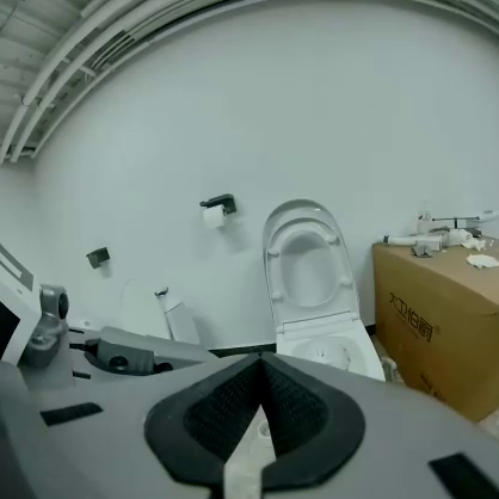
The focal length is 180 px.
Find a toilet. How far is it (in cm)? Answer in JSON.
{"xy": [325, 345], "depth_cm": 71.2}
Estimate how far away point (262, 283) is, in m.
1.117
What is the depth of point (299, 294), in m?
0.798
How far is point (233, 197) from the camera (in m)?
0.986
